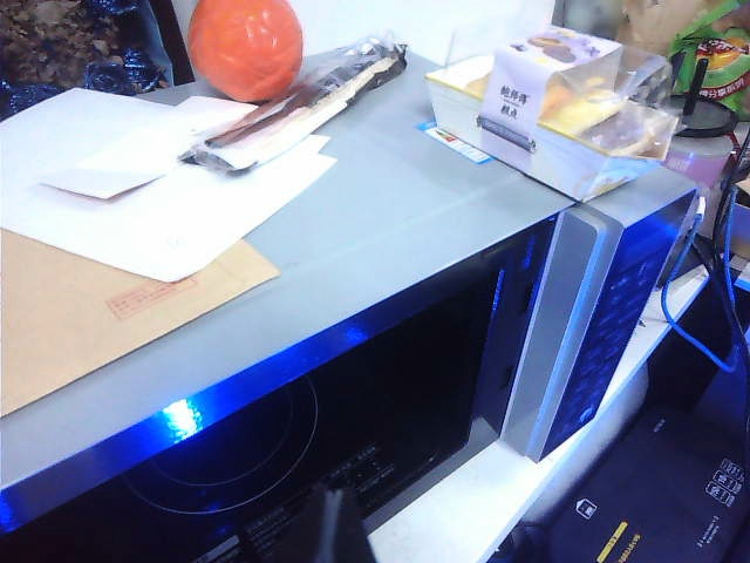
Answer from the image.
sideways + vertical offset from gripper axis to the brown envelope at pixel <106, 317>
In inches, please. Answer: You'd move 4.1 in left and 1.5 in down.
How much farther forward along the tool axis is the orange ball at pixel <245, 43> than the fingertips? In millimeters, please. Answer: 298 mm forward.
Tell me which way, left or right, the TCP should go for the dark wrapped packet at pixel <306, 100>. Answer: Left!
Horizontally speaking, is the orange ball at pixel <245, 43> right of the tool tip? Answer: no
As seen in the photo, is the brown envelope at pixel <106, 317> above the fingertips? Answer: Yes.
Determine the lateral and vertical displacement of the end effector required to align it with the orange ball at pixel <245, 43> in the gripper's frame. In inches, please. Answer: Move the gripper 3.2 in left and 1.9 in up.
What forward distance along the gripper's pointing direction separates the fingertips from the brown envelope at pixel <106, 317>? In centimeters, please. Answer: Estimated 11.8 cm.
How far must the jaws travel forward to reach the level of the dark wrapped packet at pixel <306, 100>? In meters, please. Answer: I'd say 0.310 m.
